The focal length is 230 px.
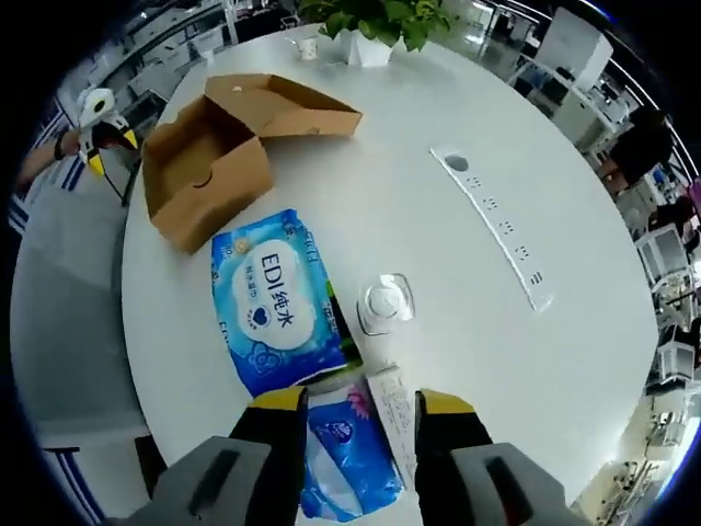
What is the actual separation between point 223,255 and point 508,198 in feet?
1.309

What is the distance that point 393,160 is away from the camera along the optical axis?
30.2 centimetres

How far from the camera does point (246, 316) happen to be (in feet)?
0.656

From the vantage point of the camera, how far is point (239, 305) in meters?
0.203

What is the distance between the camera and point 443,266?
10.03 inches

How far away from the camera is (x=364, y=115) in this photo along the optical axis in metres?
0.337

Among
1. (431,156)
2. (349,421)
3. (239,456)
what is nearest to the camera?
(239,456)

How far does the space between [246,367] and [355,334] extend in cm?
11.3

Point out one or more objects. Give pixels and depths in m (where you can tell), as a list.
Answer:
- clear bottle (383,305)
- wipes pack (277,298): 0.206 m
- smaller blue pack (348,445): 0.147 m

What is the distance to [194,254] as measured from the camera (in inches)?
9.97

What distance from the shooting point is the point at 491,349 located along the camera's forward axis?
0.227m

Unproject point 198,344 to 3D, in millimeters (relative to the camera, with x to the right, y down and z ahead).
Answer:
(-192, 74, 220)

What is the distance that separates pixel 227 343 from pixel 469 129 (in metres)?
0.515

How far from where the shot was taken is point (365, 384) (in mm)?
184

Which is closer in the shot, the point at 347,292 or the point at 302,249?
the point at 302,249

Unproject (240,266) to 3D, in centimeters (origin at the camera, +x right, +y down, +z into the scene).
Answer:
(-12.3, -1.6, 21.5)

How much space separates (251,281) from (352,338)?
0.378 feet

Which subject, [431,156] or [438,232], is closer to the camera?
[438,232]
